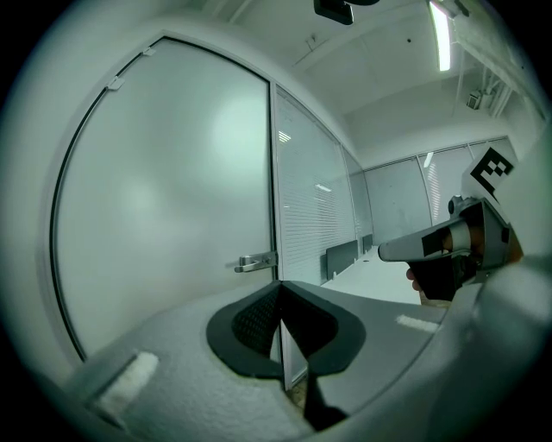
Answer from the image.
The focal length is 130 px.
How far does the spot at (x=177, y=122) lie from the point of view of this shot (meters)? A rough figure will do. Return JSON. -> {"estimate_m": 0.36}
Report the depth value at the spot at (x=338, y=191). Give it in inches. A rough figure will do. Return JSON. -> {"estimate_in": 47}
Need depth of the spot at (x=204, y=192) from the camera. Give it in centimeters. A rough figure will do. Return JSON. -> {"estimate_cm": 43}
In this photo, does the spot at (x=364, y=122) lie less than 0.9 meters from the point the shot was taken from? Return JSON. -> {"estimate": false}
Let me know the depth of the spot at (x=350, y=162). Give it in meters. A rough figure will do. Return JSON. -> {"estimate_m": 1.70}
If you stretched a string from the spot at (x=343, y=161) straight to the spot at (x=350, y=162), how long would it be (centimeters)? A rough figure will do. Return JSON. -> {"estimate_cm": 35}
